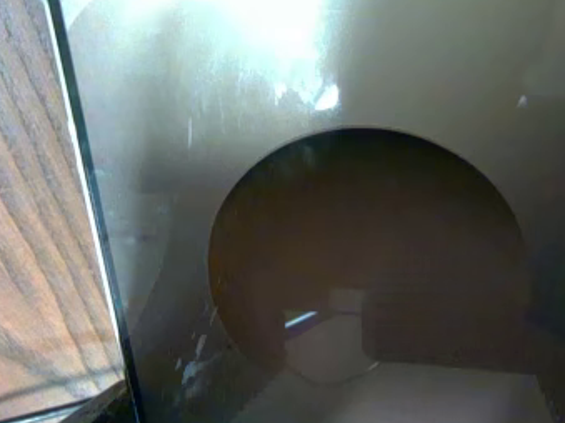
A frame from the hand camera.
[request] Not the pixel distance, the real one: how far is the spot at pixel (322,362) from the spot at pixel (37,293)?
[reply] Just about 0.193 m.
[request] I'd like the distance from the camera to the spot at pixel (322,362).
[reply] 0.084 m, roughly.
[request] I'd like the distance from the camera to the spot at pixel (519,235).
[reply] 0.072 m or so.
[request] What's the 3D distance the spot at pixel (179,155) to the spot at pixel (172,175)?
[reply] approx 0.003 m
